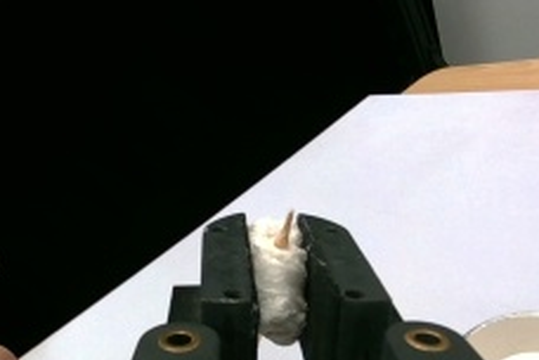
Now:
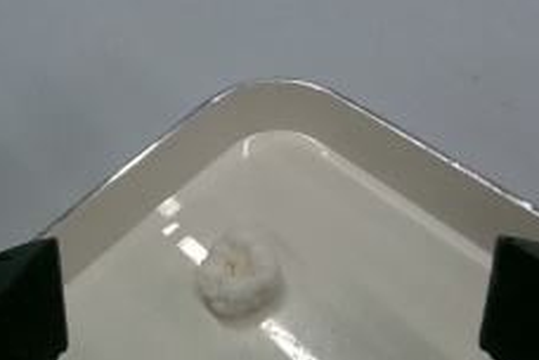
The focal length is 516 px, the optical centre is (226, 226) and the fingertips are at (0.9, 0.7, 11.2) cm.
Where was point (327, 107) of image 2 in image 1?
out of view
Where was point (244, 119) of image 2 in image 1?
[500, 345]
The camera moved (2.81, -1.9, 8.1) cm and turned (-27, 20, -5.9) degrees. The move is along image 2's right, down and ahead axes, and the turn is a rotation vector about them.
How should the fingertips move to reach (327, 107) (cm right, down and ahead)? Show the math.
In image 1: out of view, so can't triangulate
Estimated depth ≈ 16.2 cm
Right of the camera = (x - centre x) · depth / focal length = (327 - 226) · 16.2 / 516 = 3.2 cm
Down from the camera = (y - centre y) · depth / focal length = (107 - 226) · 16.2 / 516 = -3.7 cm
From the fingertips = (right, down, depth) - fingertips = (3.2, -3.7, 16.2) - (0.9, 0.7, 11.2) = (2.3, -4.4, 5.0) cm
Between the fingers? no
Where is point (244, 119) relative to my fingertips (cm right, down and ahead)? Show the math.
In image 1: (500, 345)
Lens distortion: small
With the camera's turn undone = (500, 345) rotated by (27, -20, 5.9) degrees = (296, 112)
Disparity in x = 296 - 244 = 52 px
Pixels from centre = 296 - 226 = 70 px
Depth = (focal length · move right - pixels from centre · move ahead) / disparity = (516 · 2.81 - 70 · 8.1) / 52 = (1449.96 - 567) / 52 = 882.96 / 52 = 17.0 cm
Right of the camera = (x - centre x) · depth / focal length = (244 - 226) · 17.0 / 516 = 0.6 cm
Down from the camera = (y - centre y) · depth / focal length = (119 - 226) · 17.0 / 516 = -3.5 cm
From the fingertips = (right, down, depth) - fingertips = (0.6, -3.5, 17.0) - (0.9, 0.7, 11.2) = (-0.3, -4.2, 5.8) cm
Between the fingers? no
